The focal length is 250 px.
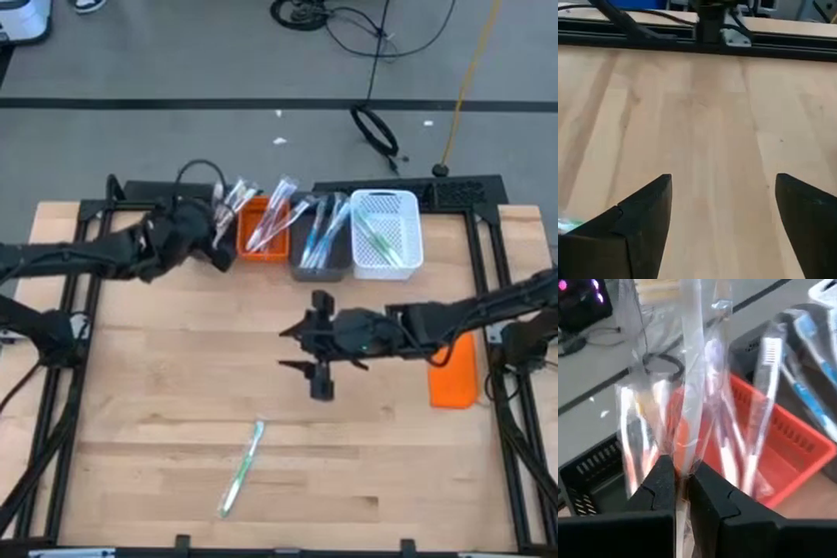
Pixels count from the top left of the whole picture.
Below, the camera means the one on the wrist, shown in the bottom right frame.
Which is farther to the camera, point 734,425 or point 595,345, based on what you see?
point 595,345

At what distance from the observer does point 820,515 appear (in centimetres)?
25.6

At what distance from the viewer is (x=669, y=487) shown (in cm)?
7.5

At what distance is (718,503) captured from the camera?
2.64 inches

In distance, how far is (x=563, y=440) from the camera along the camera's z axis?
1.336 m

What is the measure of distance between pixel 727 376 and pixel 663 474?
0.200 meters

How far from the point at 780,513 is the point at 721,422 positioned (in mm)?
105

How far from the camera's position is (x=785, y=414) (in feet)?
0.839

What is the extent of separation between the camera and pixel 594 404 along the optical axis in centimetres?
149.1

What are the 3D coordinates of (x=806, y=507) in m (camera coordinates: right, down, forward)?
(0.103, 0.087, 0.260)

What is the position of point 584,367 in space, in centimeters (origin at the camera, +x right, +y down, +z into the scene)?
(-82.8, -38.0, 174.1)

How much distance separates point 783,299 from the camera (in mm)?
2042

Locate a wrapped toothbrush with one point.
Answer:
[695, 371]

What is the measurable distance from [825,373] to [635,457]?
0.234m

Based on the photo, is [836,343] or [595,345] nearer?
[836,343]

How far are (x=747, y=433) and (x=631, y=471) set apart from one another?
0.120m

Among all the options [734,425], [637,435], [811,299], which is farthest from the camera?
[811,299]

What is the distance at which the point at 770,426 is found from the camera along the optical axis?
27.8cm
